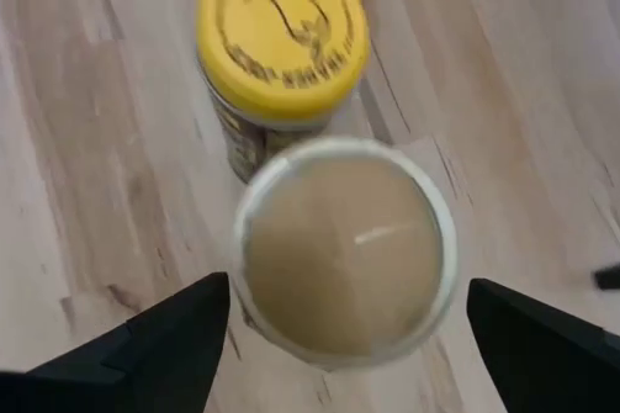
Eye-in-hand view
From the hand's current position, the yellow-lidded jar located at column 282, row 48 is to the left.
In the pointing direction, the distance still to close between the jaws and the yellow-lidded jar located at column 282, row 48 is 20 millimetres.
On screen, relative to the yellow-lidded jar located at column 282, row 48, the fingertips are lower.
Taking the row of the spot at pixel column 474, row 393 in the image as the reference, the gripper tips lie above it.
